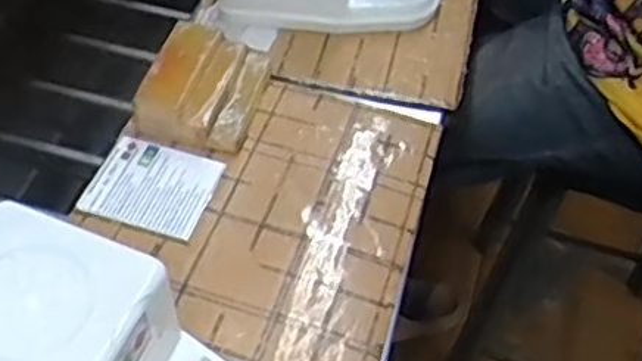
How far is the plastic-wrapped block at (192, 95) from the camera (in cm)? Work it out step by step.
Opposite edges: (215, 28), (170, 144)
Physical size ≈ 9.8 cm
Size in pixels = √((215 - 170)² + (144 - 28)²) = 124 px
Focal length ≈ 830 px
Depth = focal length · physical size / size in pixels = 830 · 9.8 / 124 = 65.6 cm
